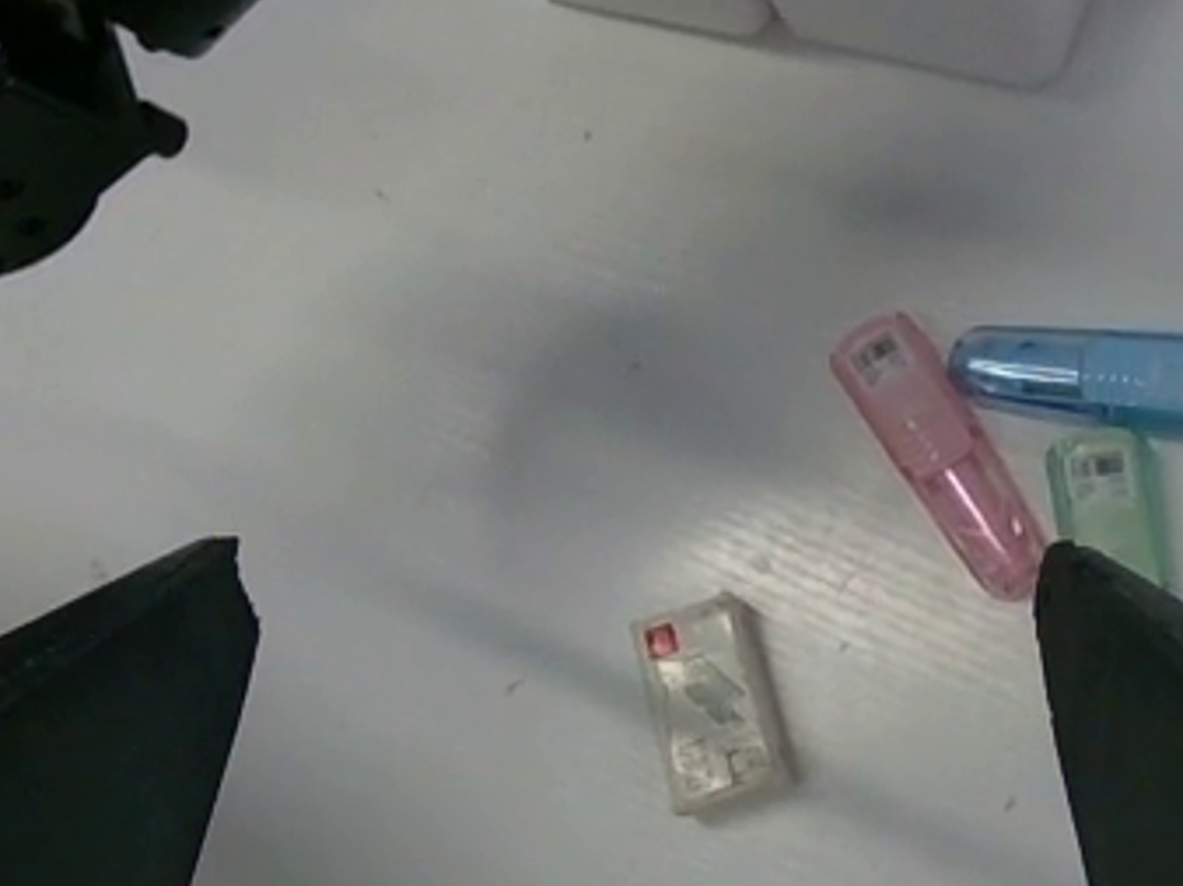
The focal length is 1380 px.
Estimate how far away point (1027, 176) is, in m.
0.397
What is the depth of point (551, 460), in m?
0.420
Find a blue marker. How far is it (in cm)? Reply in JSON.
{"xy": [1156, 383], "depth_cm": 35.5}
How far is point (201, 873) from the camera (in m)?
0.419
